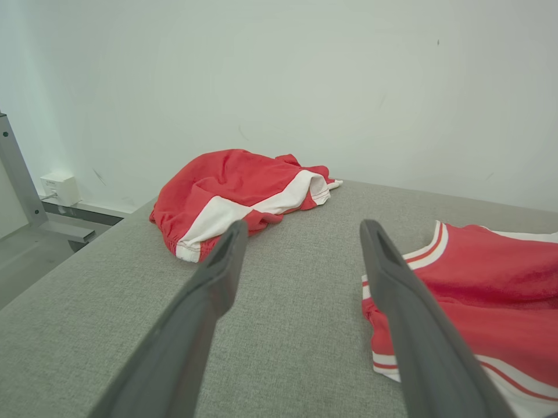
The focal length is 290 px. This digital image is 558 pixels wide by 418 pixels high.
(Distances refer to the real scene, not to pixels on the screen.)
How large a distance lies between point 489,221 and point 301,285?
30.4cm

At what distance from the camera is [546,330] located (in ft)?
0.516

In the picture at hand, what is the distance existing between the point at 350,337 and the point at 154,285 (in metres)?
0.185

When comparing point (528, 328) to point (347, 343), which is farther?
point (347, 343)

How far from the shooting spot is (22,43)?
763mm

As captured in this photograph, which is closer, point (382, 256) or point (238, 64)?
point (382, 256)

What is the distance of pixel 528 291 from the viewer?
0.709ft

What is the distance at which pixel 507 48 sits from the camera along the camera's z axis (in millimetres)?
497

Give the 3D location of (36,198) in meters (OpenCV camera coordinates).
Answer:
(-0.661, -0.027, 0.799)

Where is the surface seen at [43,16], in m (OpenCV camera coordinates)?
(-0.579, -0.475, 0.720)

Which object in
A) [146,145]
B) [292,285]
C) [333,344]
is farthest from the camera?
[146,145]

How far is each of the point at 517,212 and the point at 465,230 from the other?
0.196 metres

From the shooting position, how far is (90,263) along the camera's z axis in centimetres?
30.9

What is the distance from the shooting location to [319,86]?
2.019 feet

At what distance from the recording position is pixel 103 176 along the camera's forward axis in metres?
0.869

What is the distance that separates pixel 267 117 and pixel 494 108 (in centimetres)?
48.1

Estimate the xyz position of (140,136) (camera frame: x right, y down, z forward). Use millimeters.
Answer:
(-367, -194, 782)

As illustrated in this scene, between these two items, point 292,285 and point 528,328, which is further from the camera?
point 292,285

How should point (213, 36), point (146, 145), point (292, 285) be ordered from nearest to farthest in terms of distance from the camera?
point (292, 285)
point (213, 36)
point (146, 145)

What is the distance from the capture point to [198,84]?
687mm

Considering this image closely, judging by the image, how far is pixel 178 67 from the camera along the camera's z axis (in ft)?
2.243

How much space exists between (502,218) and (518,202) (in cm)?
30.1

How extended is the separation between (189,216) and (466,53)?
1.949 ft
